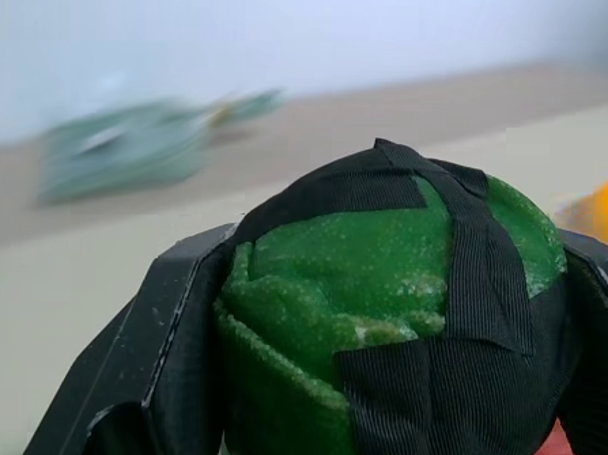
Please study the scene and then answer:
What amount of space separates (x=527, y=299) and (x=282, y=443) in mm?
36

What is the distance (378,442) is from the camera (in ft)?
0.203

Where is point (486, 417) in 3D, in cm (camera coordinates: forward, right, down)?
(6.5, 2.2, 2.3)

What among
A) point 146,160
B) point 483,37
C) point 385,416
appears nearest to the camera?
point 385,416

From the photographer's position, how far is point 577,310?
7.5 centimetres

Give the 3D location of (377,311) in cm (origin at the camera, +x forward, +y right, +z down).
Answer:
(6.5, 0.9, 1.0)

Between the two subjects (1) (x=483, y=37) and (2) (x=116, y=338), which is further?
(1) (x=483, y=37)

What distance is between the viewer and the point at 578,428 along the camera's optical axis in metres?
0.077

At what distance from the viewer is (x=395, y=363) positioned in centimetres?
6.2

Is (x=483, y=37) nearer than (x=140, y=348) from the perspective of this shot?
No

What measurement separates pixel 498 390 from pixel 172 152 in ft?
1.321

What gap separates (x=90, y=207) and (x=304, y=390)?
370mm

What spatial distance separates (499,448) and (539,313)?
0.018 meters

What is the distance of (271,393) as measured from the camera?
6.8 cm

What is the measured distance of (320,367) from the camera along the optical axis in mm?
64

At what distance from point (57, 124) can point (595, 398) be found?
530 mm

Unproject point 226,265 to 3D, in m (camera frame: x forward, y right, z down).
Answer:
(0.083, -0.012, 0.006)

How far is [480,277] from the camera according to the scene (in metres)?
0.067

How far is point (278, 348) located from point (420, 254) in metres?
0.022

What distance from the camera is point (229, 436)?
0.258ft

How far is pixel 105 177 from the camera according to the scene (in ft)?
1.370

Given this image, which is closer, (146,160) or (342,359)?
(342,359)

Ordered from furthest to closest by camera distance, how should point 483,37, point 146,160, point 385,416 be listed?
point 483,37
point 146,160
point 385,416
